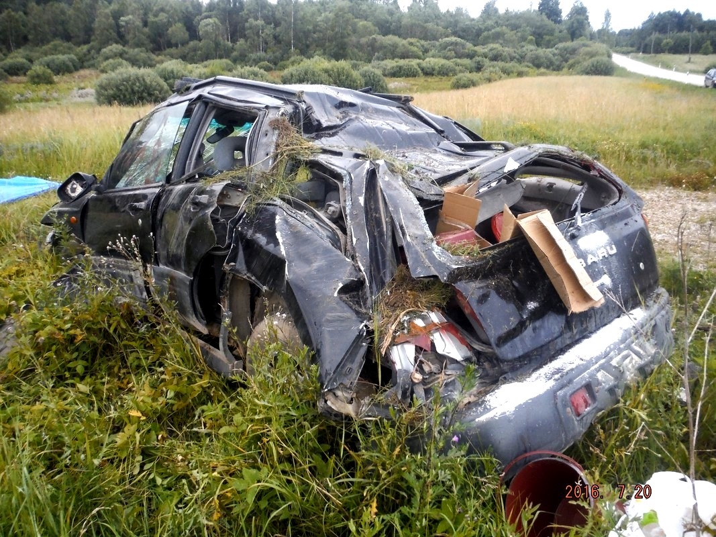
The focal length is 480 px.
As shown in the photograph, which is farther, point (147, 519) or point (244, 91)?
point (244, 91)

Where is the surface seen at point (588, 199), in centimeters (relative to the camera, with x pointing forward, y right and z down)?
(310, 149, -44)

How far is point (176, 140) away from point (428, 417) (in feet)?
8.70

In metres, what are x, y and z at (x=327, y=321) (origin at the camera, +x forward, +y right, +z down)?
(1.99, -0.12, 0.22)

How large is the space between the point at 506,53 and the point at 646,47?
499 inches

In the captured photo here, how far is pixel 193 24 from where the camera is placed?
44406mm

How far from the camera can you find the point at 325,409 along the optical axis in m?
1.90

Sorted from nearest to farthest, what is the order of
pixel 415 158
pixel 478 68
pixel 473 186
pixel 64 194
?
pixel 473 186, pixel 415 158, pixel 64 194, pixel 478 68

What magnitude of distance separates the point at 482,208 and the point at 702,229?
4221 millimetres

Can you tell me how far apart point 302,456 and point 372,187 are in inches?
49.7

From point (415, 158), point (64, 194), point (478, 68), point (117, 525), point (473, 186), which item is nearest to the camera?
point (117, 525)

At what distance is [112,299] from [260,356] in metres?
1.58

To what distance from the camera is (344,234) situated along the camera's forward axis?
2.31 metres

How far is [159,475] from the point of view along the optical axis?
7.14 feet

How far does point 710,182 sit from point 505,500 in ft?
25.6

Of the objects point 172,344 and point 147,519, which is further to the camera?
point 172,344

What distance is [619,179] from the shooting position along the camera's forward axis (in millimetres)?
3000

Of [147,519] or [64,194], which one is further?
[64,194]

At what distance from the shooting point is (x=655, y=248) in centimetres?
491

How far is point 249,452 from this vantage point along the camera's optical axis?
2006mm

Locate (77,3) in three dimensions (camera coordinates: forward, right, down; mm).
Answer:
(42219, -24603, -23279)

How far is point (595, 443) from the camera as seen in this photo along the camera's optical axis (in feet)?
7.16

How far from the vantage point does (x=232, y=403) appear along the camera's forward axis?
7.42 ft
